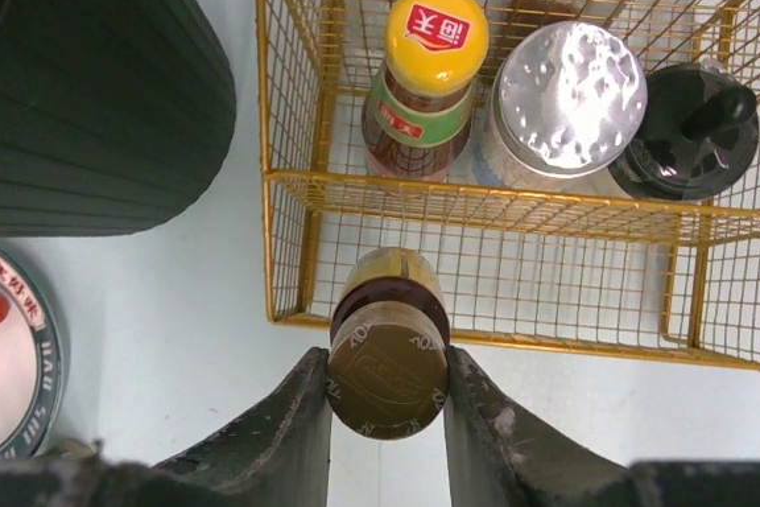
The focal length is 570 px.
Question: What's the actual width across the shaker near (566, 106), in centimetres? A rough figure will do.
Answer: roughly 6 cm

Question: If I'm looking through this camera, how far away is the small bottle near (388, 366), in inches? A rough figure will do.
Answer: roughly 5 in

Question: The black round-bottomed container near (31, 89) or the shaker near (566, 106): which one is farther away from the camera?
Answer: the shaker

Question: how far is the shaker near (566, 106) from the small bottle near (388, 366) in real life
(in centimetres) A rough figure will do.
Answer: roughly 14 cm

